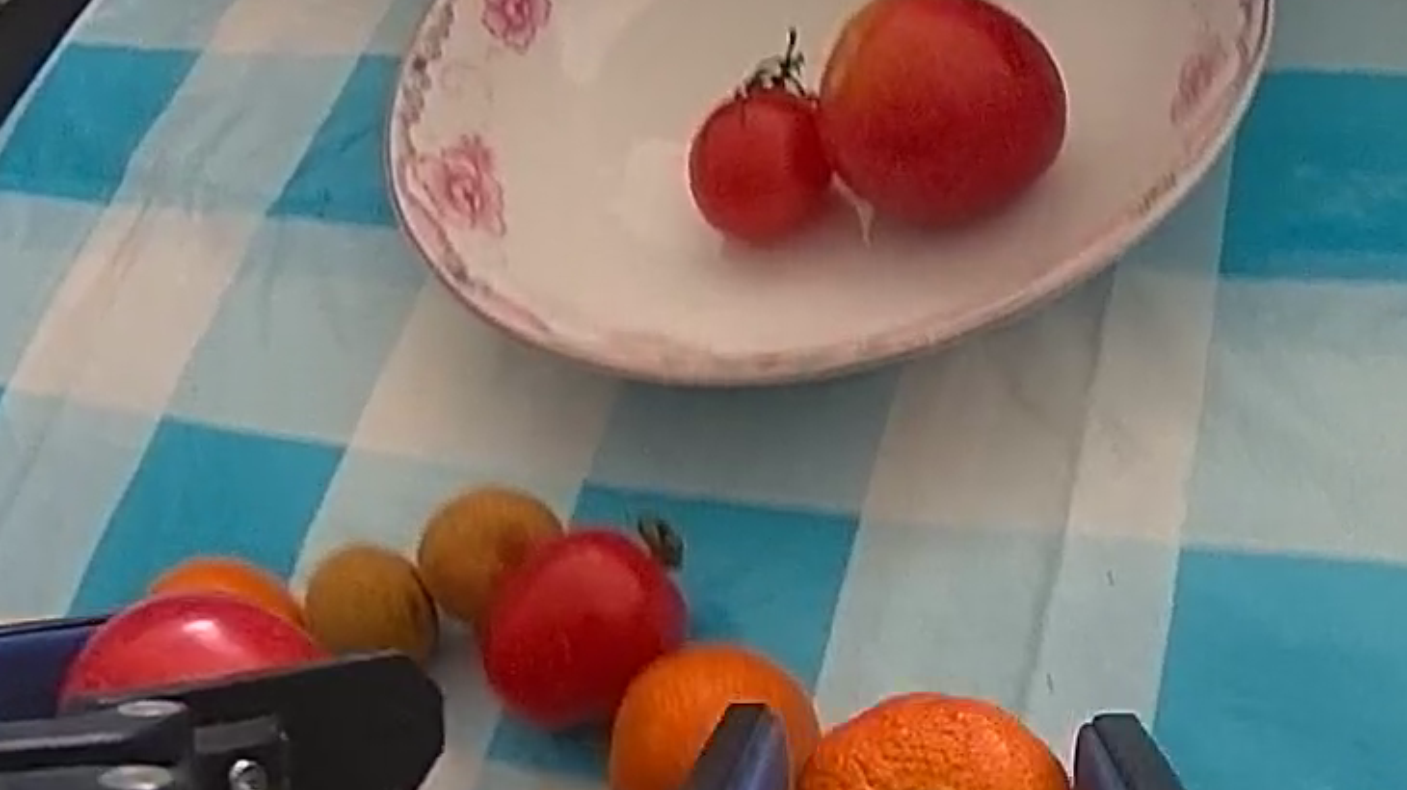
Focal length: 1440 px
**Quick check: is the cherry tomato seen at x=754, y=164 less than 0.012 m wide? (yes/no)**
No.

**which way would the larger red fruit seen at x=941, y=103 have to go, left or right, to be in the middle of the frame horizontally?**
Left.

